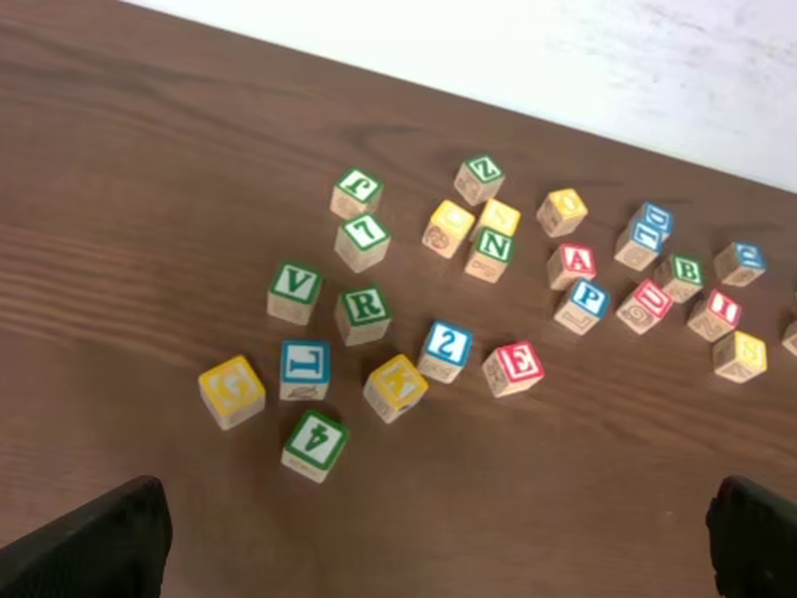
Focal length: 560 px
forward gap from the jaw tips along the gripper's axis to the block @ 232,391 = 8.5 inches
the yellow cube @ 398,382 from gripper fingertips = 11.1 inches
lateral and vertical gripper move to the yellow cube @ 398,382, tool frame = 0.9 inches to the left; 5.3 inches down
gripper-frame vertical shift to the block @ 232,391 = 4.8 inches down
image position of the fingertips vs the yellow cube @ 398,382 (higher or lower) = lower
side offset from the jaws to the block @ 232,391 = 4.8 inches to the left
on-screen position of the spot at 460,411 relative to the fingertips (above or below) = above
